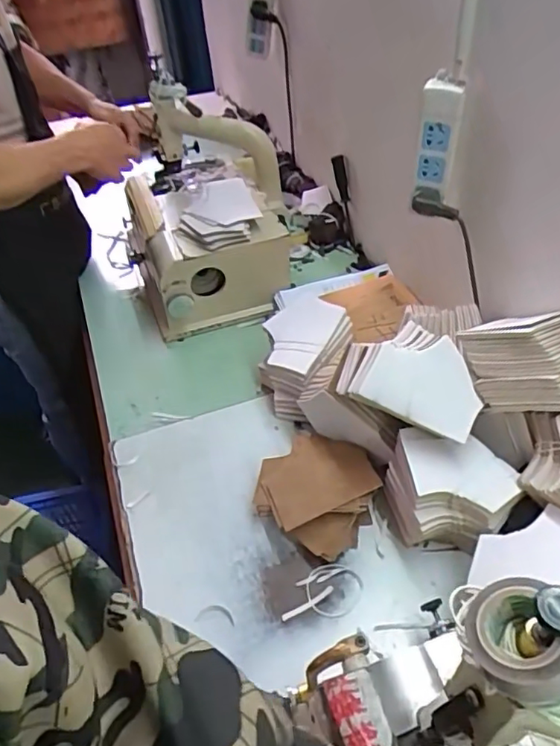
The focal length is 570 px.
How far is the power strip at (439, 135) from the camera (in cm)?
71.6
